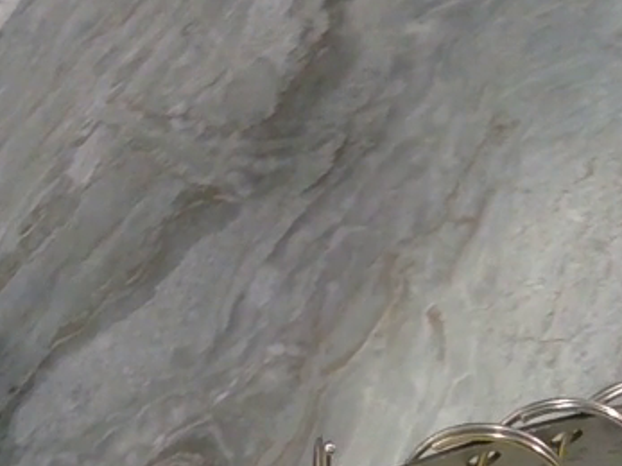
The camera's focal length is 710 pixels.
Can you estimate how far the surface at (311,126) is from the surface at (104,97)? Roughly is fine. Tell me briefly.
20 centimetres or so.
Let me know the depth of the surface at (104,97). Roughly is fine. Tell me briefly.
Roughly 51 centimetres from the viewpoint.
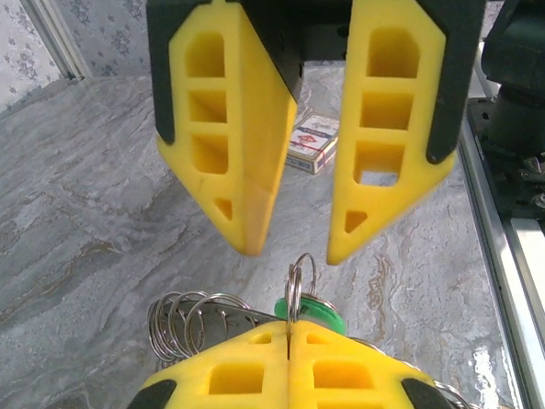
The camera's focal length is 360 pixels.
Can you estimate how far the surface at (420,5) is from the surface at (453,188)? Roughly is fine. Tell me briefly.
31 centimetres or so.
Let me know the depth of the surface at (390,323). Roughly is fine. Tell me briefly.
Roughly 26 centimetres from the viewpoint.
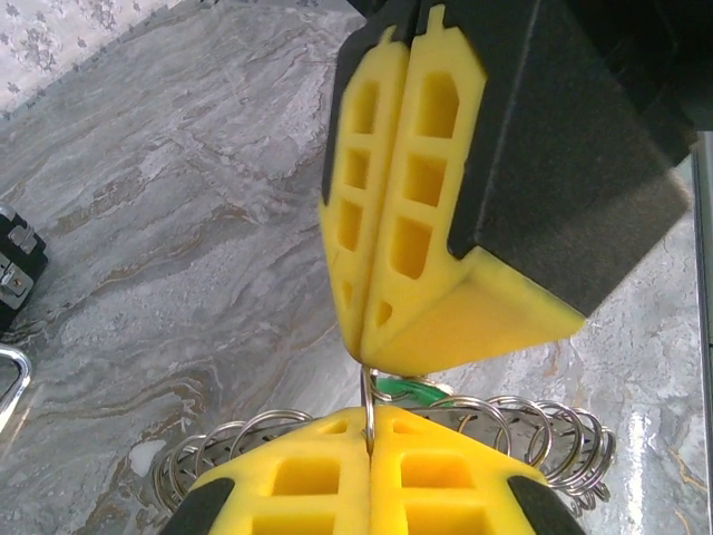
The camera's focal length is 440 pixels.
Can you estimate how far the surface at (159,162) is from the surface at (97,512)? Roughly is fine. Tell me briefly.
31 centimetres or so.
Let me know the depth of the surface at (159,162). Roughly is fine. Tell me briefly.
Roughly 43 centimetres from the viewpoint.
